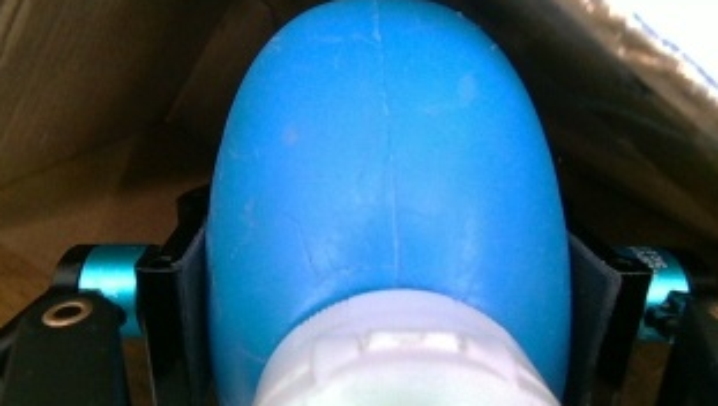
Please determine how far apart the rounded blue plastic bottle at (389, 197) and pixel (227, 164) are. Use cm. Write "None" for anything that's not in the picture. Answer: 3.0 cm
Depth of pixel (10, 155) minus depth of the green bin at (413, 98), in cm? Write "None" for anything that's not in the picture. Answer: None
